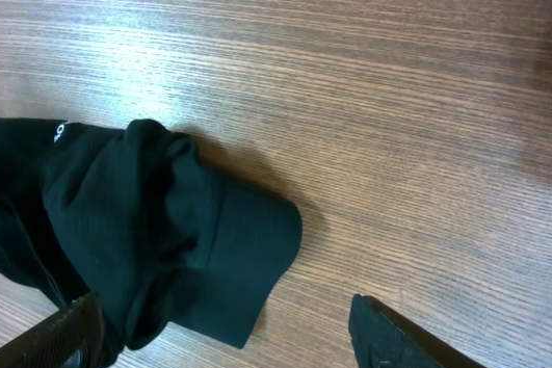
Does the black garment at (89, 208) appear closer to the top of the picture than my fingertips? Yep
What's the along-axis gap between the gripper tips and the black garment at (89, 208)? 0.112 meters
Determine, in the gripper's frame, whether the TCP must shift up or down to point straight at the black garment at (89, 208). Down
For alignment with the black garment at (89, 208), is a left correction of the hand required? Yep
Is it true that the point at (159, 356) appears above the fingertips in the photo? Nope
